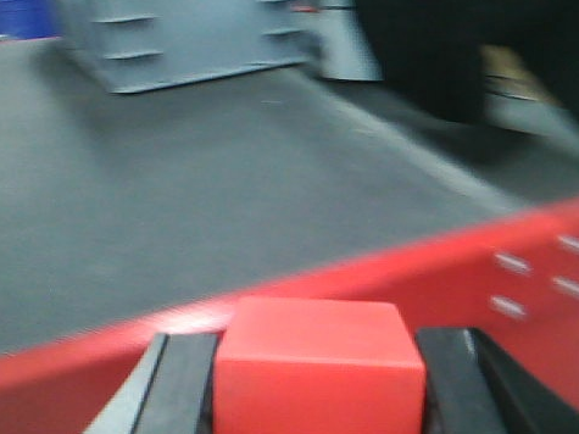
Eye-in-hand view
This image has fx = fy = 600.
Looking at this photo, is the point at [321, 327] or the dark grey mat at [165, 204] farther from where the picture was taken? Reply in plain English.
Of the point at [321, 327] and the dark grey mat at [165, 204], the more remote from the camera is the dark grey mat at [165, 204].
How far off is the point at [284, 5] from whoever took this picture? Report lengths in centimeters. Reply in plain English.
In this image, the depth of the point at [284, 5] is roughly 126.5 centimeters.
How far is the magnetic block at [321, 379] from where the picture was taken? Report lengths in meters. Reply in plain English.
Along the camera's viewing axis, the magnetic block at [321, 379] is 0.094 meters out.
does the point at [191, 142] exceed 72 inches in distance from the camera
no
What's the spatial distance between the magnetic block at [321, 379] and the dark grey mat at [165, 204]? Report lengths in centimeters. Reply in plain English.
Measured point to point, the magnetic block at [321, 379] and the dark grey mat at [165, 204] are 69.8 centimeters apart.
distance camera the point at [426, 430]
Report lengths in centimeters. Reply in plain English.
The camera sees the point at [426, 430] at a depth of 9.4 centimeters.
